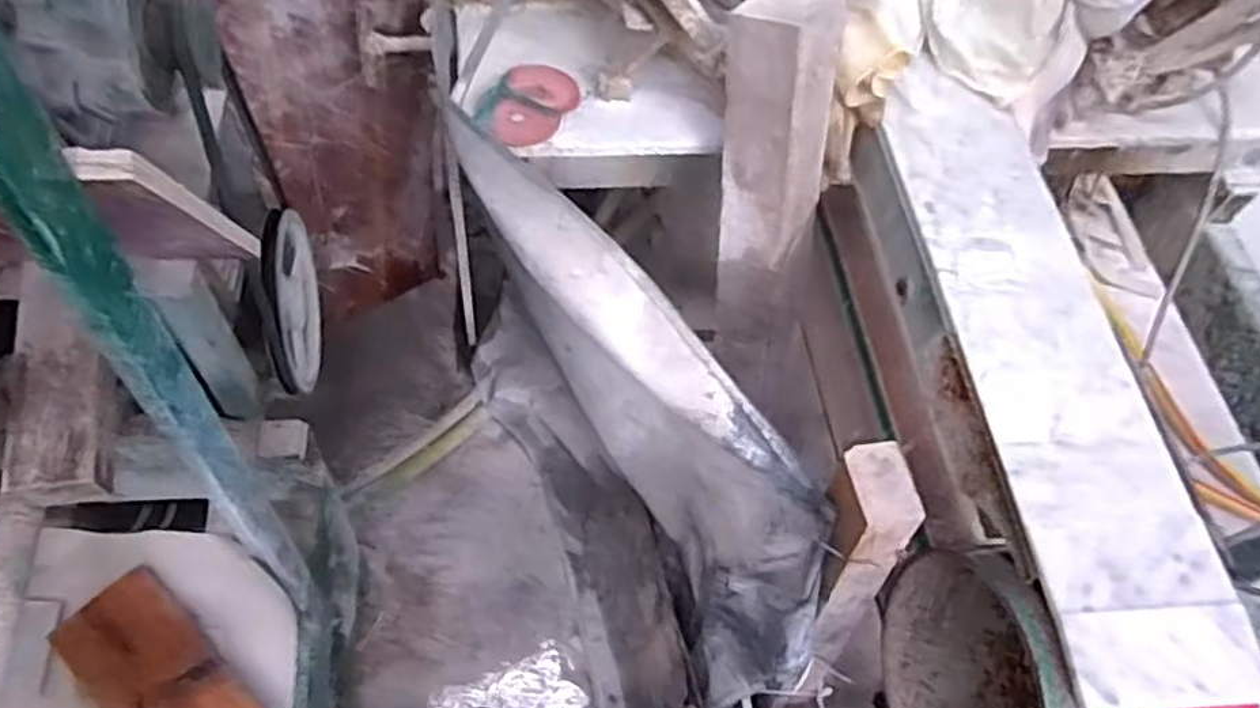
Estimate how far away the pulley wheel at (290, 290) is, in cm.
93.1
